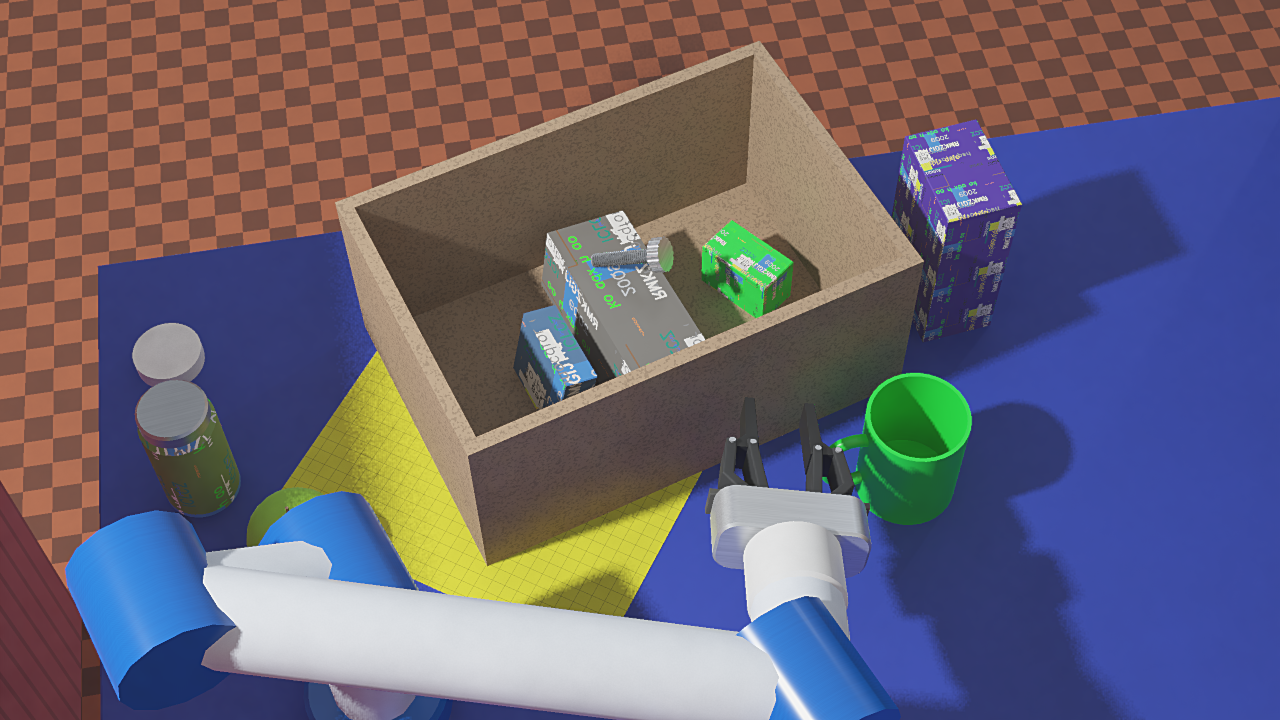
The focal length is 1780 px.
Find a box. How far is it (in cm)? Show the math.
Pixel: (746, 270)
Edge pixels: (727, 297), (765, 243)
Size in pixels = sqrt((765 - 727)**2 + (297 - 243)**2) = 66 px
Real size ~ 5.8 cm
Depth = focal length * real size / size in pixels = 1780 * 5.8 / 66 = 156.4 cm
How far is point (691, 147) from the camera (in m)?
1.54
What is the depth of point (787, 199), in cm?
154.1
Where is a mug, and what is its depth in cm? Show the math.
Pixel: (914, 431)
Edge pixels: (866, 411), (955, 484)
Size in pixels = sqrt((955 - 866)**2 + (484 - 411)**2) = 115 px
Real size ~ 8.9 cm
Depth = focal length * real size / size in pixels = 1780 * 8.9 / 115 = 137.8 cm
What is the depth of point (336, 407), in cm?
149.4
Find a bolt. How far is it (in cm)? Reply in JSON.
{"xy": [651, 256], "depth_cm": 143.3}
